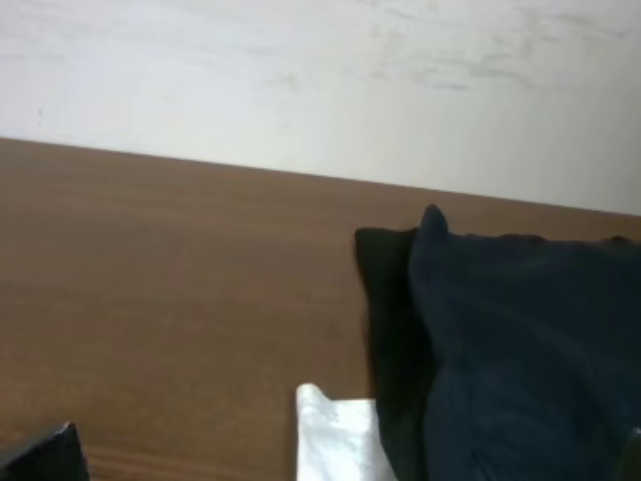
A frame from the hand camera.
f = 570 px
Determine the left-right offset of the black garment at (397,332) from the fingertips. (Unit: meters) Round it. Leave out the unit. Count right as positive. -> +0.03
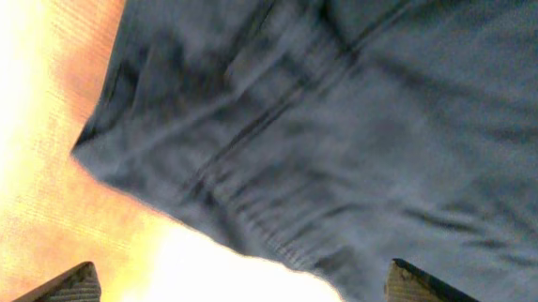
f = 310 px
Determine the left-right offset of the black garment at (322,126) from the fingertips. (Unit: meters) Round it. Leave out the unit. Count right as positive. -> +0.03
